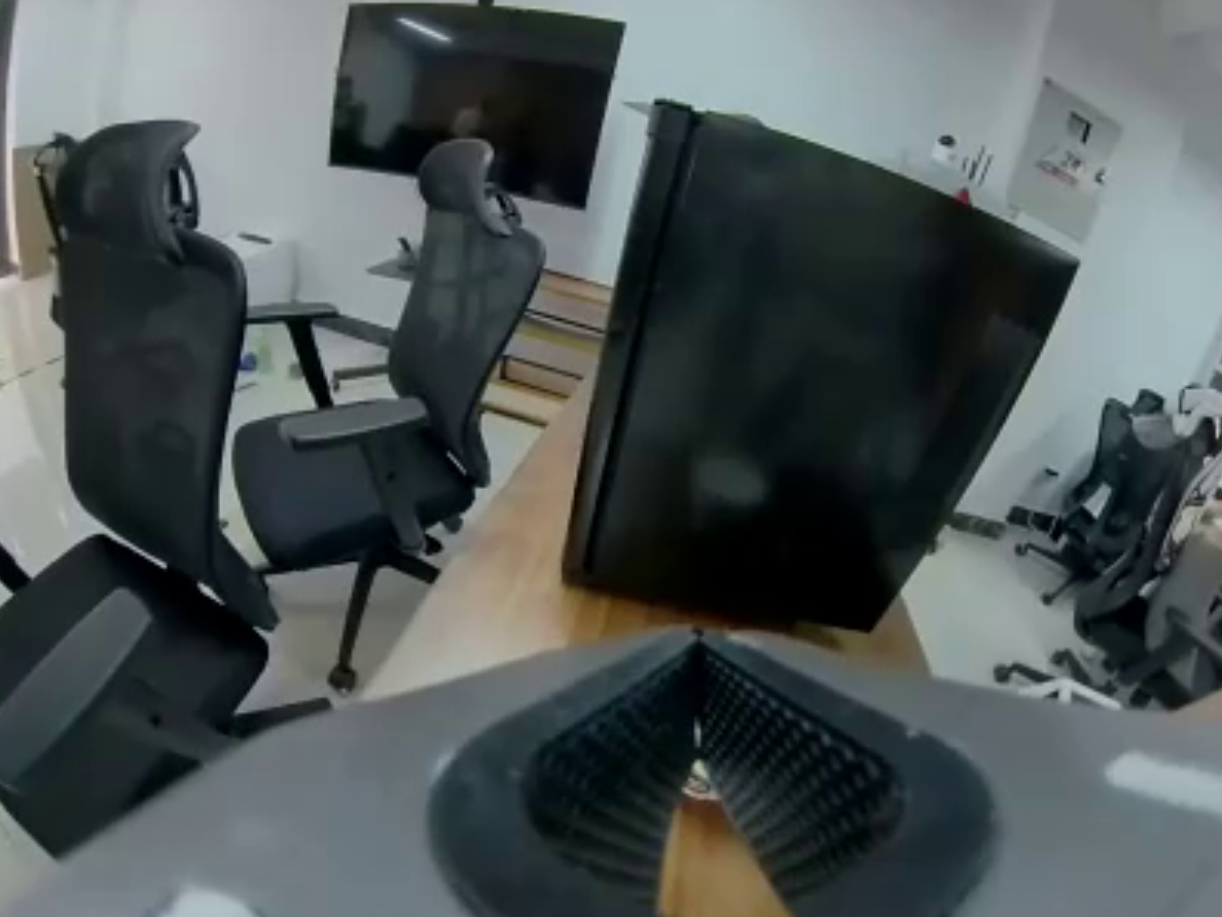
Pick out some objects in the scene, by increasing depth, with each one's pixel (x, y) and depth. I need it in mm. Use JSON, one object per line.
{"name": "black mini fridge", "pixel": [813, 350], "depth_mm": 369}
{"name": "black office chair", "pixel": [362, 486], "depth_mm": 846}
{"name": "wall-mounted black television", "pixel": [411, 78], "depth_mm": 1425}

